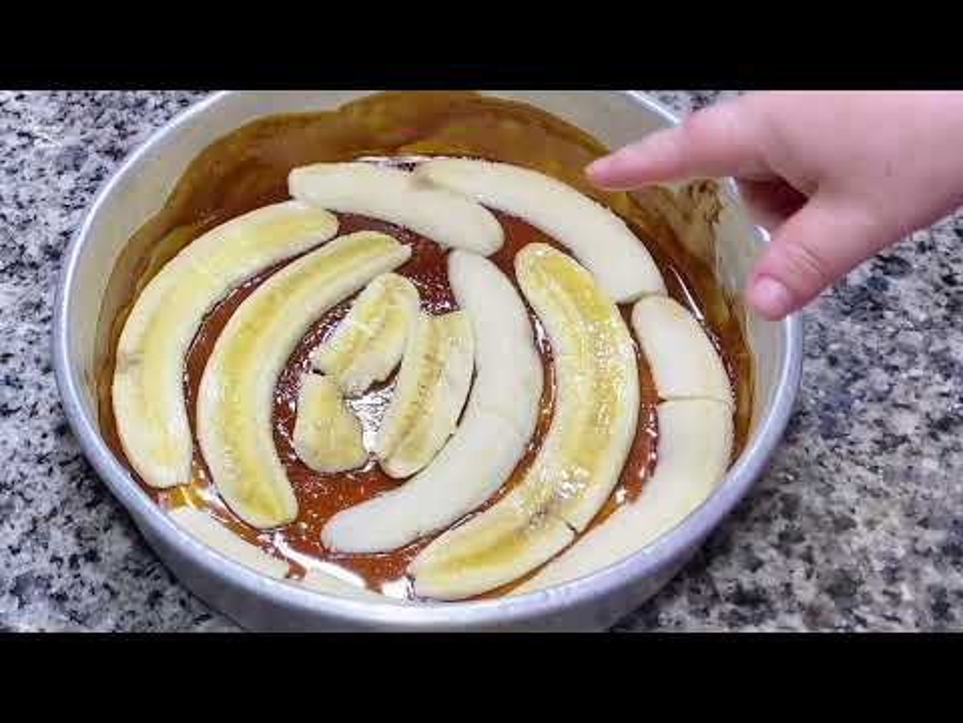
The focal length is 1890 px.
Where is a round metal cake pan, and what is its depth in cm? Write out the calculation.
Position in the image: (366, 615)
Edges: (59, 314), (763, 458)
Size in the image = sqrt((763 - 59)^2 + (458 - 314)^2) = 719 px
Physical size: about 22.5 cm
Distance from the camera = focal length * physical size / size in the image = 1890 * 22.5 / 719 = 59.1 cm
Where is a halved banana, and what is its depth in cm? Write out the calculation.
Position in the image: (566, 440)
Edges: (478, 593), (602, 296)
Size in the image = sqrt((602 - 478)^2 + (593 - 296)^2) = 322 px
Physical size: about 10.7 cm
Distance from the camera = focal length * physical size / size in the image = 1890 * 10.7 / 322 = 62.8 cm
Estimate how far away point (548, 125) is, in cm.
71.2
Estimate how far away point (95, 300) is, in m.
0.643
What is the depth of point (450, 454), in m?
0.632
